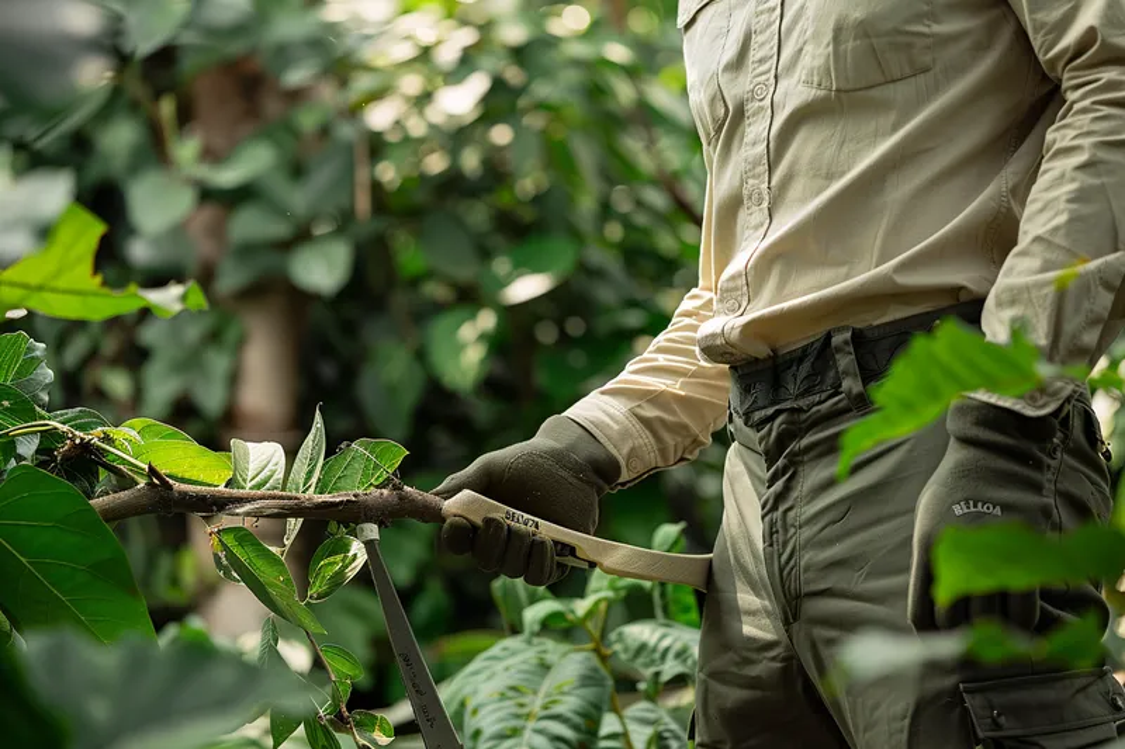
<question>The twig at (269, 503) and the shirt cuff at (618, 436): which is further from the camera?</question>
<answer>the shirt cuff</answer>
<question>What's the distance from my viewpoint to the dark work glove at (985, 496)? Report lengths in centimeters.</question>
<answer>122.9 centimeters</answer>
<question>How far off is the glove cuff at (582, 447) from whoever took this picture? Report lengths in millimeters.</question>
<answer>1559 millimeters</answer>
